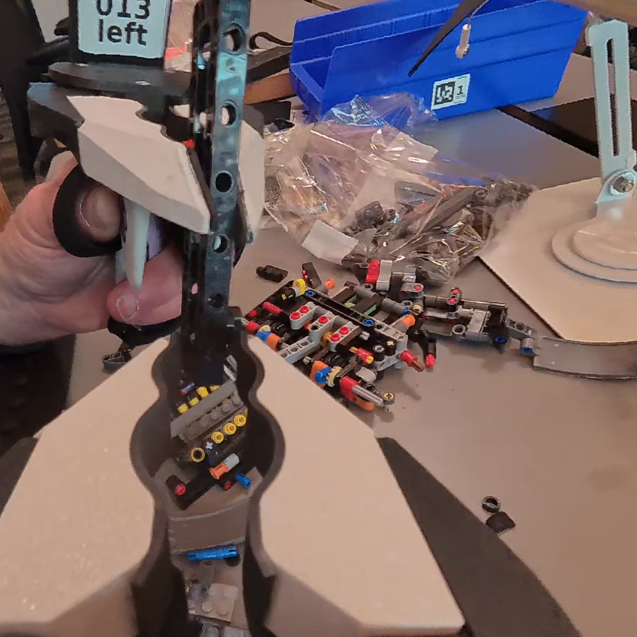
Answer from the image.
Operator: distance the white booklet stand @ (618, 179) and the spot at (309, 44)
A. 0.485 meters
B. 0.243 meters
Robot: A
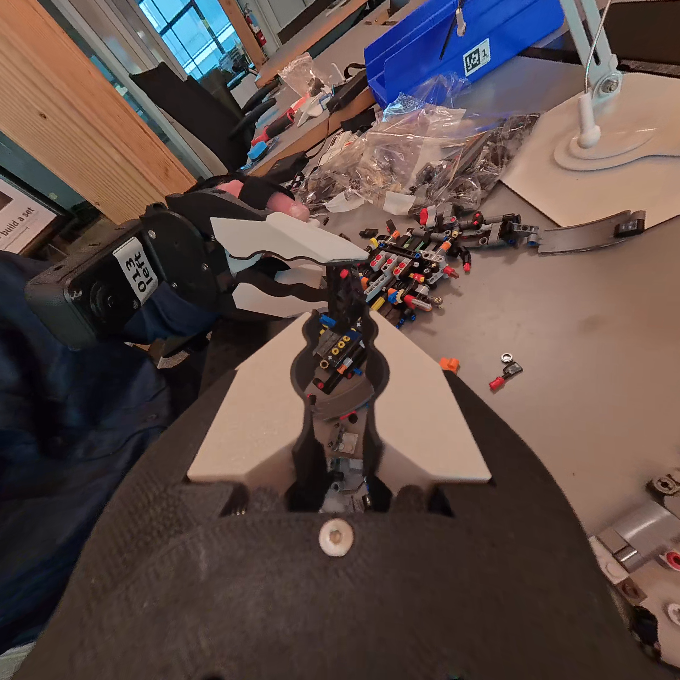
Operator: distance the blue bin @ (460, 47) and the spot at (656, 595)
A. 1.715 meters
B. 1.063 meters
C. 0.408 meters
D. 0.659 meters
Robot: D
